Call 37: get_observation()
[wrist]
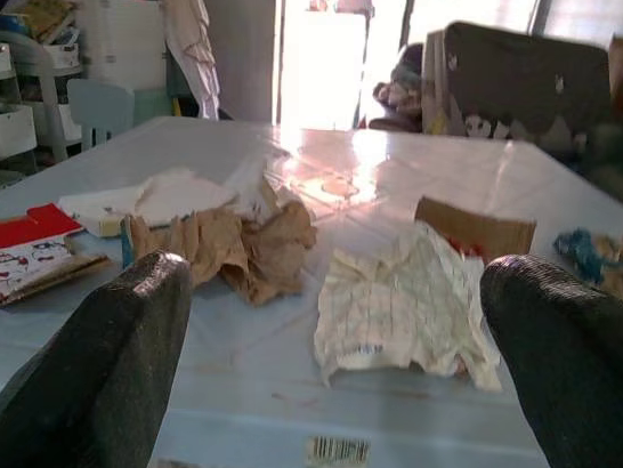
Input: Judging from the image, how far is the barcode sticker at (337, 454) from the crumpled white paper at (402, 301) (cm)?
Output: 10.5
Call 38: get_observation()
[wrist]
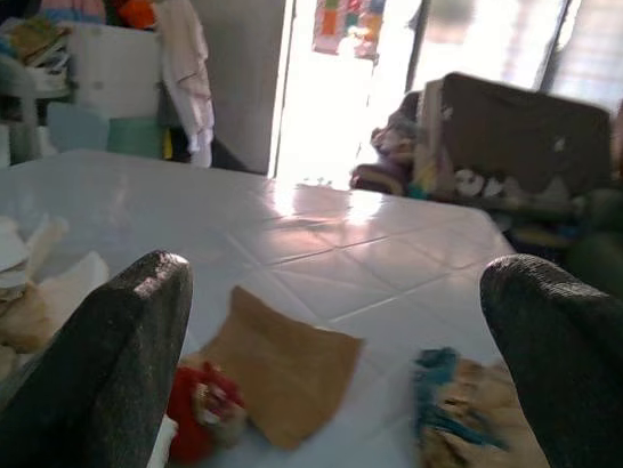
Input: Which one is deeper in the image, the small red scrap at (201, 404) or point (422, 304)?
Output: point (422, 304)
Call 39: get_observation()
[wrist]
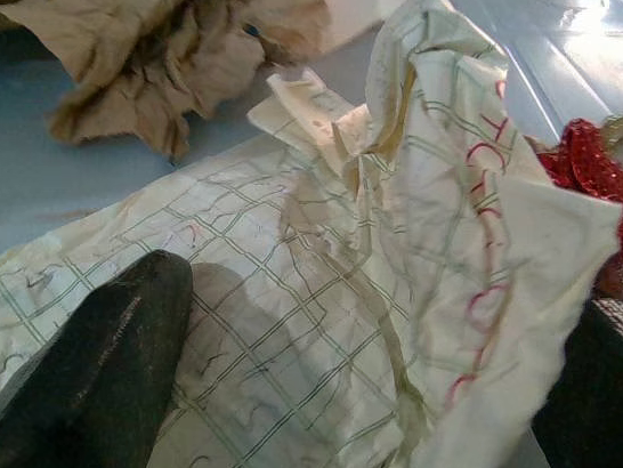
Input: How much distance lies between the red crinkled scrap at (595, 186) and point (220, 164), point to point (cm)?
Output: 9.3
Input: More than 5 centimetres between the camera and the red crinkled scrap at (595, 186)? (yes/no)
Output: Yes.
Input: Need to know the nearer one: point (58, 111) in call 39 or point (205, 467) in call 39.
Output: point (205, 467) in call 39
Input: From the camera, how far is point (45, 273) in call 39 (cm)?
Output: 9.7
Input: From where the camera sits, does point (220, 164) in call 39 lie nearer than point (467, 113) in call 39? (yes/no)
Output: No.
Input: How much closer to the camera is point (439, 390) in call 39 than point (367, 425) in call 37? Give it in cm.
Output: 15.4
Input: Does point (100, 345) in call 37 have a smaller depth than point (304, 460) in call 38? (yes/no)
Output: Yes.
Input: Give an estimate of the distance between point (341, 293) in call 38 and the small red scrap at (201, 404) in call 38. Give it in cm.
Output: 23.8
